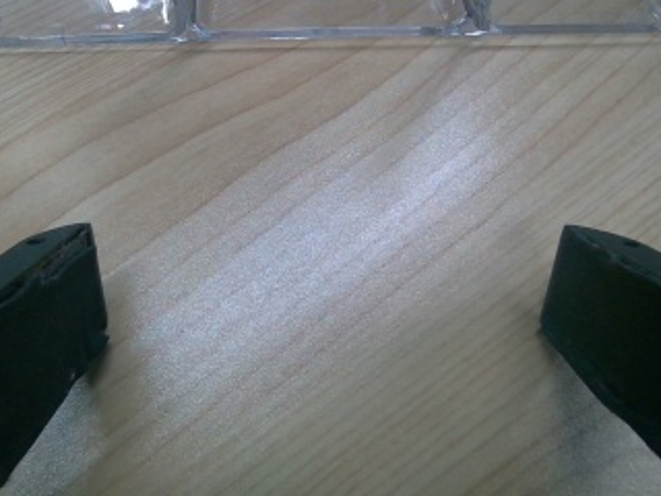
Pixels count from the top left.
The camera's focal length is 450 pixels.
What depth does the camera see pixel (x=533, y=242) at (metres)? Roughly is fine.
about 0.11 metres
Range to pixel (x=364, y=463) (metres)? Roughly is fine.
about 0.09 metres
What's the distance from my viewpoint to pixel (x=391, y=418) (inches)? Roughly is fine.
about 4 inches
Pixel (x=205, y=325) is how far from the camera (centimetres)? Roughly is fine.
about 9 centimetres
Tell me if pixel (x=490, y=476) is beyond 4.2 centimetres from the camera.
yes
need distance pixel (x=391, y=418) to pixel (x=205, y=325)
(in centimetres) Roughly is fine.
about 4 centimetres
